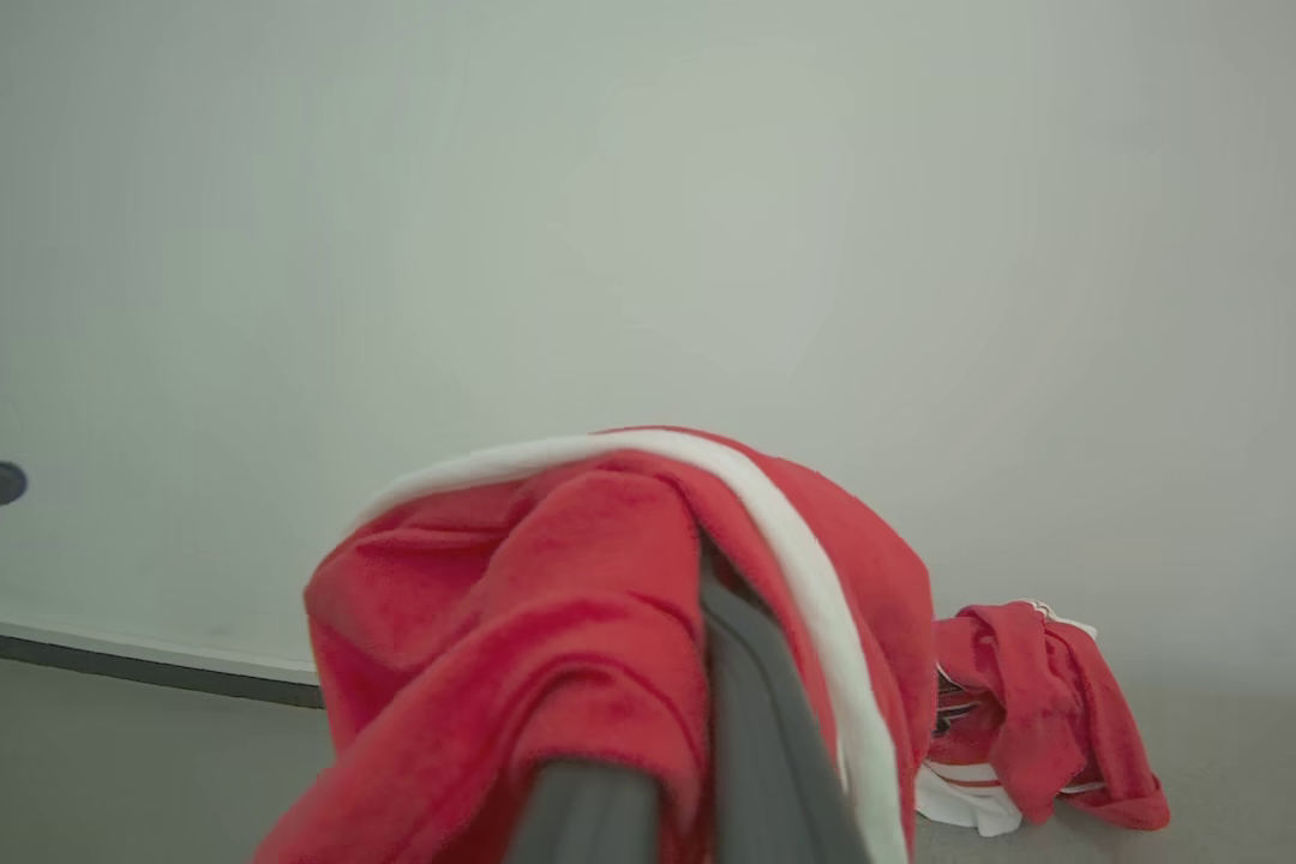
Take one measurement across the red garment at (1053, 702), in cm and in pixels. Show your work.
Physical size ~ 10.8 cm
Edges: (1046, 819), (1058, 622)
Apparent size = sqrt((1058 - 1046)**2 + (819 - 622)**2) = 197 px
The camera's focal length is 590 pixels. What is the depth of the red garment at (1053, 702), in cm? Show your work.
Depth = focal length * physical size / apparent size = 590 * 10.8 / 197 = 32.3 cm
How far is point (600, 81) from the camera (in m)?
0.56
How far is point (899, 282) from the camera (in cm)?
62.8
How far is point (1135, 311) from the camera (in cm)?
64.4
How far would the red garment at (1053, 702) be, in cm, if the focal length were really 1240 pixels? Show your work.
Depth = focal length * physical size / apparent size = 1240 * 10.8 / 197 = 68.0 cm
